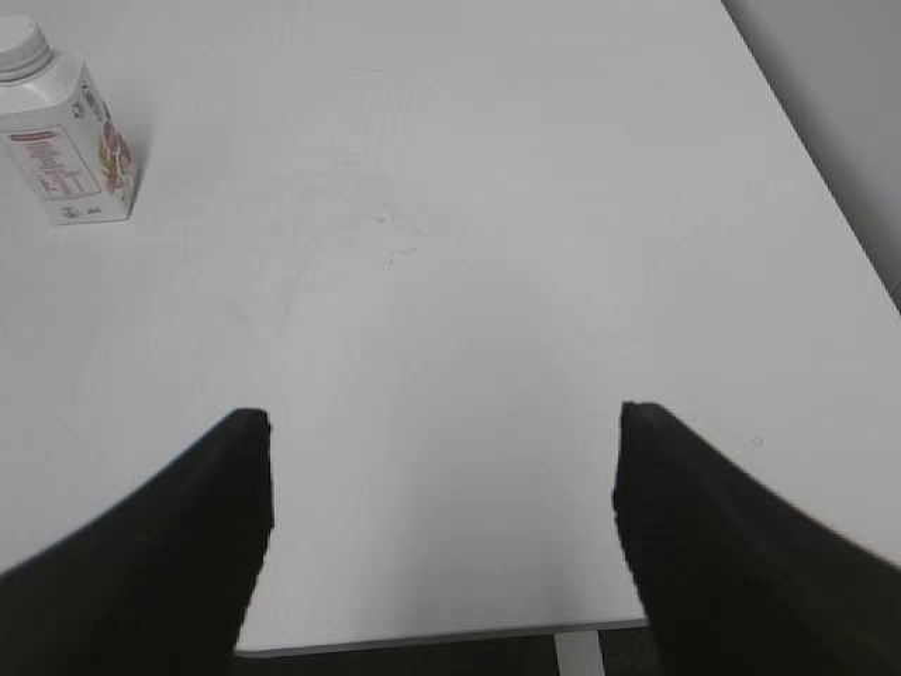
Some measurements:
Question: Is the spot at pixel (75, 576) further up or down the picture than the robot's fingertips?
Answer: Down.

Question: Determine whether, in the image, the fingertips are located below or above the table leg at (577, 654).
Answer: Above.

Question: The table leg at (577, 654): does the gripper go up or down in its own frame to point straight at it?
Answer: Down.

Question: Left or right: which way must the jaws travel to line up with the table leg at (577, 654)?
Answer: Right.

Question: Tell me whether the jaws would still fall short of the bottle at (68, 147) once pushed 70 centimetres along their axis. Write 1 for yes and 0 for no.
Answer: 0

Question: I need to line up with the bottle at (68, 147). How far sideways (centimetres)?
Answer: 21.8 centimetres to the left.

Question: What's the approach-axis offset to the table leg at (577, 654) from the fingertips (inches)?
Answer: 5.1 inches.

